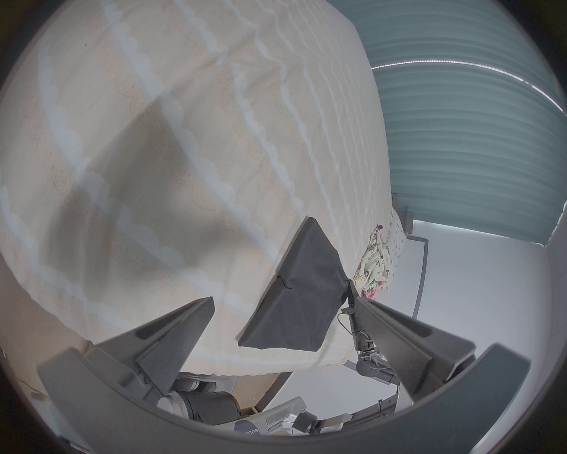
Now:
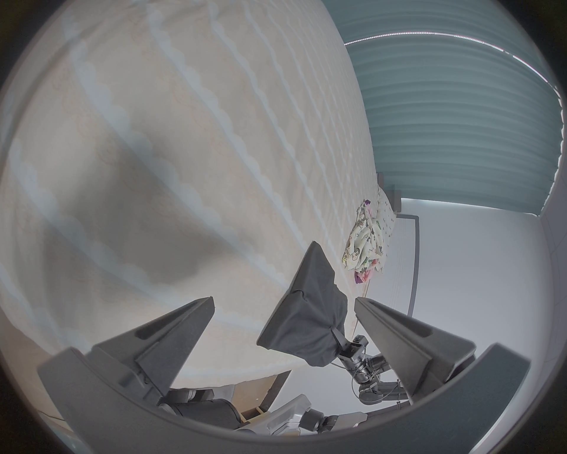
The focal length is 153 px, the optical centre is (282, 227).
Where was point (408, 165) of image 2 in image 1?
[422, 188]
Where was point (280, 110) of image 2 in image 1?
[324, 171]
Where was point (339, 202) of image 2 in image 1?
[356, 233]
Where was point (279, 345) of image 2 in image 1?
[301, 346]
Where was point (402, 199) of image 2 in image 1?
[414, 221]
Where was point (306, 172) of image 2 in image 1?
[336, 216]
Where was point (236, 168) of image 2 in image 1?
[296, 225]
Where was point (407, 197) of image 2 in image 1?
[419, 220]
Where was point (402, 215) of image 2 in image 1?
[412, 237]
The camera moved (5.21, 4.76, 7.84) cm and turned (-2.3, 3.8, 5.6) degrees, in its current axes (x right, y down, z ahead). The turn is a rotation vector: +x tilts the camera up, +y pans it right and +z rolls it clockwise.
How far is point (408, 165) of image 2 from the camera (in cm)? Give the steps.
Same point in image 1: (422, 188)
Lens distortion: too large to triangulate
Estimated depth ≈ 126.3 cm
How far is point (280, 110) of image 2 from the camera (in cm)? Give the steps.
Same point in image 1: (324, 171)
Lens distortion: too large to triangulate
Estimated depth ≈ 18.6 cm
